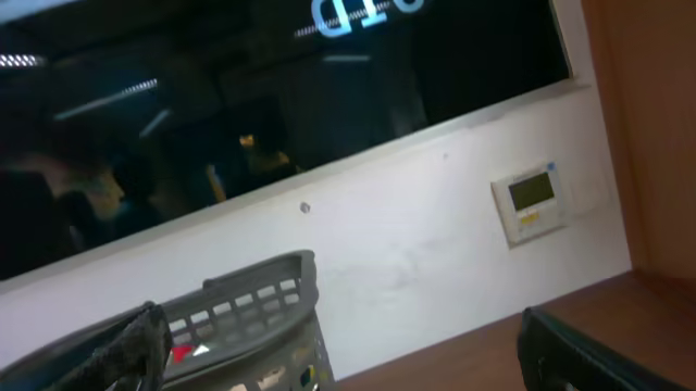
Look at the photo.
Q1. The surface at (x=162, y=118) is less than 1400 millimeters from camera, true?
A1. Yes

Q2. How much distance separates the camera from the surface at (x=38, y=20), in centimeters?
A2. 63.4 centimeters

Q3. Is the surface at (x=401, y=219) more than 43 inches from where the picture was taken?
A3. No

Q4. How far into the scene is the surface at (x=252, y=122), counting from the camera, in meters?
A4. 0.664 meters

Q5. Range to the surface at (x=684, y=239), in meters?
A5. 0.582 meters

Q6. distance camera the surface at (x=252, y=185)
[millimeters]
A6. 670 millimeters

